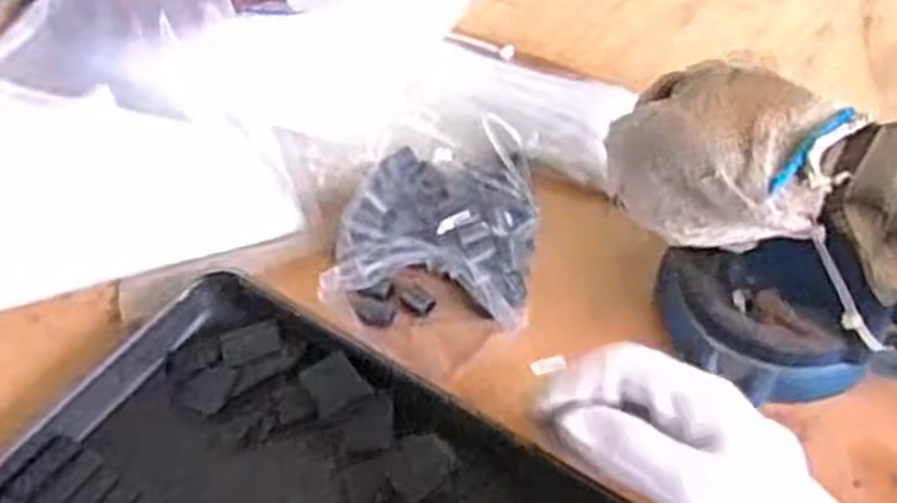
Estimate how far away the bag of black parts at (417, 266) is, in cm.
58.2
